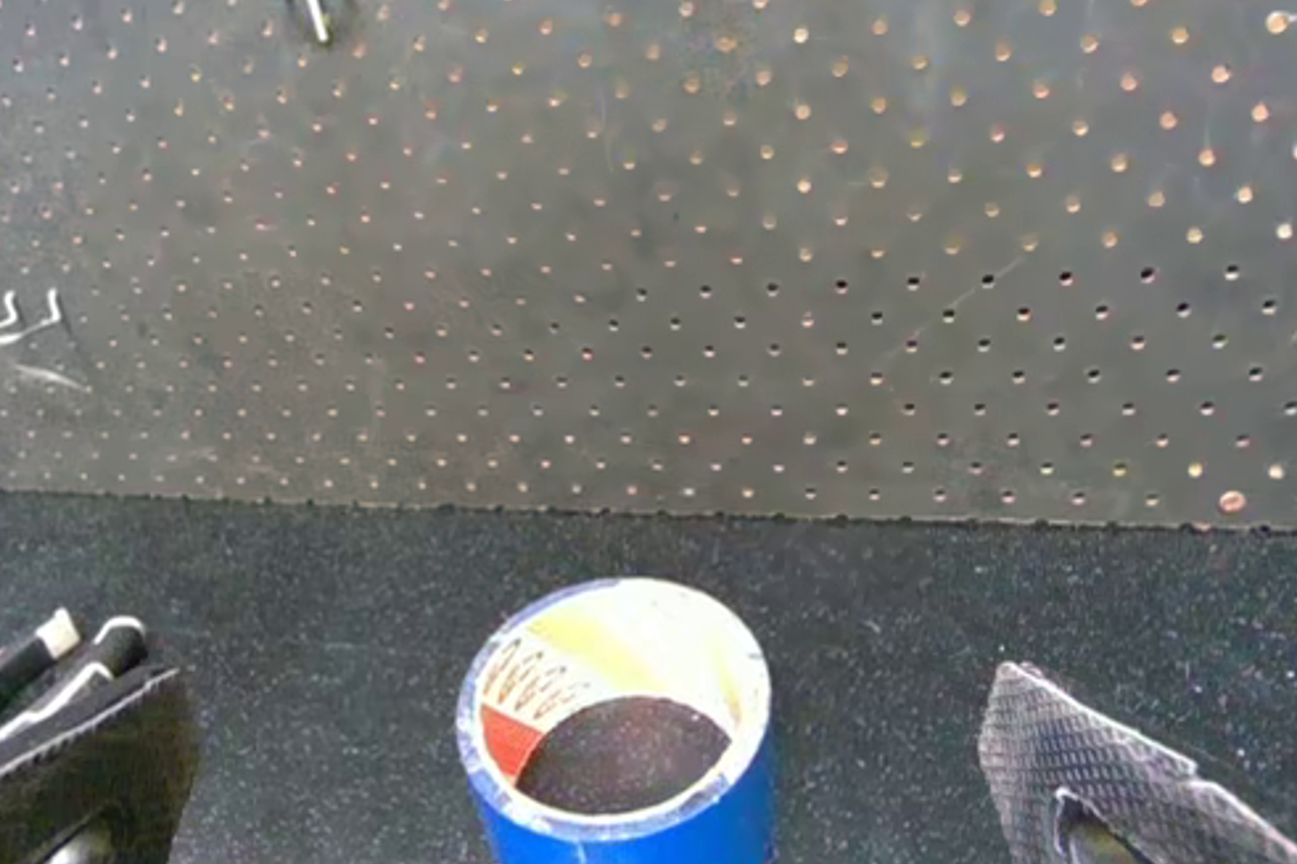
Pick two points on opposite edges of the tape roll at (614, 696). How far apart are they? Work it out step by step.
Real size ≈ 8.2 cm
Edges: (458, 730), (767, 730)
Size in the image = 767 − 458 = 309 px
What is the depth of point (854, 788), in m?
0.26
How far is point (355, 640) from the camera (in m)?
0.35
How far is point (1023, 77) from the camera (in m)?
0.28
